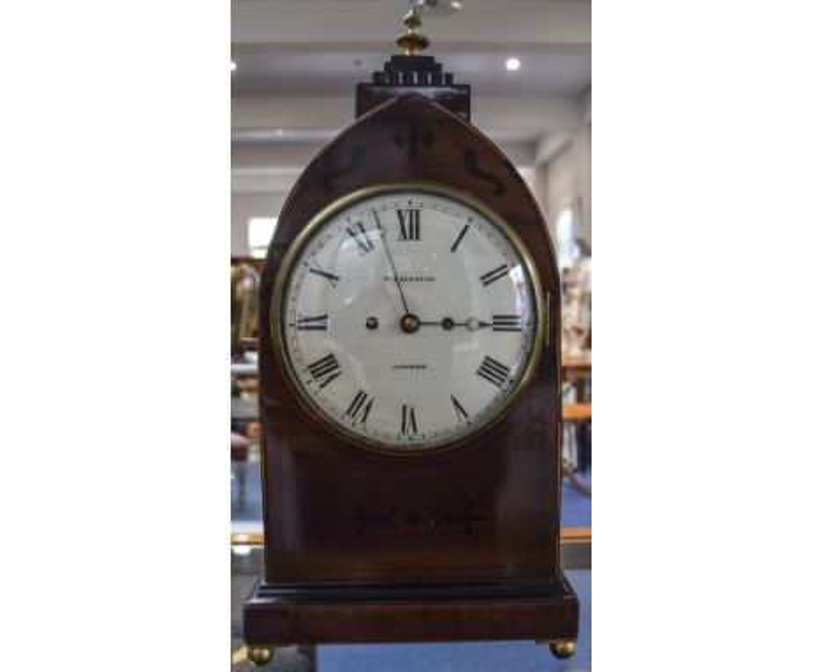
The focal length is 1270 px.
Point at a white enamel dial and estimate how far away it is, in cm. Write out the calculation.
Position in the image: (407, 317)
Endpoints: (375, 190), (439, 447)
Size in pixels = √((439 - 375)² + (447 - 190)²) = 265 px
True size ≈ 21.3 cm
Distance from the camera = focal length × true size / size in pixels = 1270 × 21.3 / 265 = 102.1 cm
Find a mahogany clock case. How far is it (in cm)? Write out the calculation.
Position in the image: (414, 505)
Endpoints: (409, 637), (419, 99)
Size in pixels = √((419 - 409)² + (637 - 99)²) = 538 px
True size ≈ 43.6 cm
Distance from the camera = focal length × true size / size in pixels = 1270 × 43.6 / 538 = 102.9 cm
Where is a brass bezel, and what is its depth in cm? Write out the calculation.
Position in the image: (305, 241)
Endpoints: (270, 315), (544, 312)
Size in pixels = √((544 - 270)² + (315 - 312)²) = 274 px
True size ≈ 21.8 cm
Distance from the camera = focal length × true size / size in pixels = 1270 × 21.8 / 274 = 101.0 cm
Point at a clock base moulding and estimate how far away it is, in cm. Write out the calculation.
Position in the image: (412, 614)
Endpoints: (243, 614), (574, 611)
Size in pixels = √((574 - 243)² + (614 - 611)²) = 331 px
True size ≈ 26.6 cm
Distance from the camera = focal length × true size / size in pixels = 1270 × 26.6 / 331 = 102.1 cm
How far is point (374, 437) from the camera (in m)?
1.020
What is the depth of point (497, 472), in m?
1.030
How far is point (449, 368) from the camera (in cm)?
102.3
